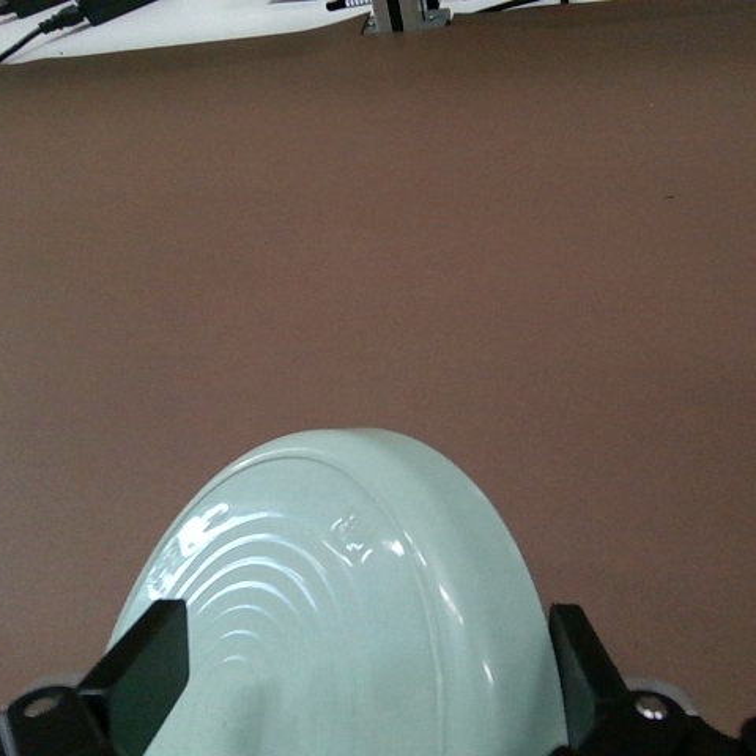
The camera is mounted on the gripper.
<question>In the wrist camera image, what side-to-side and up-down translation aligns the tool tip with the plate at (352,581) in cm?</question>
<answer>0.3 cm left / 1.9 cm up</answer>
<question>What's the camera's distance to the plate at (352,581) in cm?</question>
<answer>~14.0 cm</answer>
